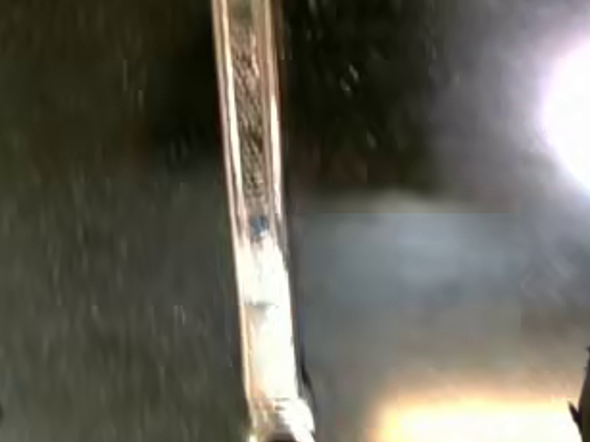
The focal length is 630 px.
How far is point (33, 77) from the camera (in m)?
0.147
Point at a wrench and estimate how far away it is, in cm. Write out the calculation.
Position in the image: (245, 160)
Endpoints: (224, 152), (282, 147)
Apparent size = √((282 − 224)² + (152 − 147)²) = 58 px
Actual size ≈ 1.3 cm
Depth = focal length × actual size ÷ apparent size = 630 × 1.3 ÷ 58 = 14.1 cm
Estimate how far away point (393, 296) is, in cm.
15.1
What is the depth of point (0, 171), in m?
0.156
